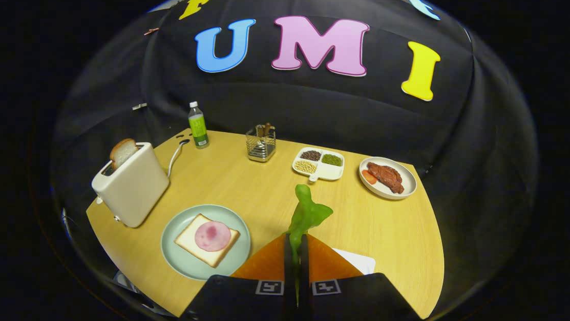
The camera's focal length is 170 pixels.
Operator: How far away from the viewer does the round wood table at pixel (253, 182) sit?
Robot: Roughly 0.467 metres.
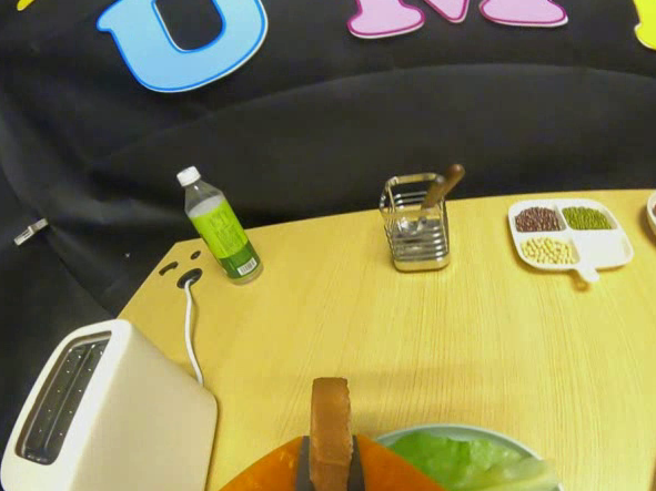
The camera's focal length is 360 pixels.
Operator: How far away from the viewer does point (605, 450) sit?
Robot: Roughly 0.182 metres.
